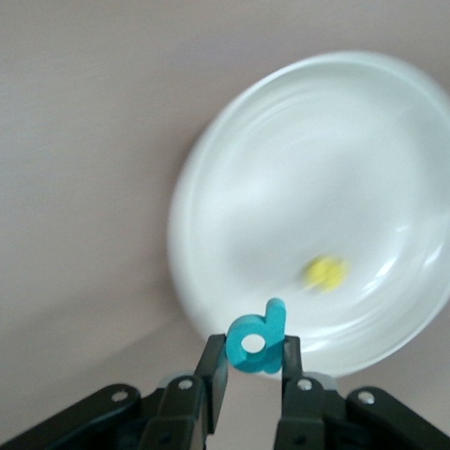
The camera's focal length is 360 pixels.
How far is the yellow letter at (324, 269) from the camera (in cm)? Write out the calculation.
Actual span ≈ 2.4 cm
Endpoints: (324, 256), (324, 291)
Span in the image = 291 − 256 = 35 px
Depth = focal length × actual span / span in the image = 360 × 2.4 / 35 = 24.7 cm
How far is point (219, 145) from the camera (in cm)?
19.6
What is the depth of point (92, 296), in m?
0.208
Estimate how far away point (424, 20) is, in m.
0.230
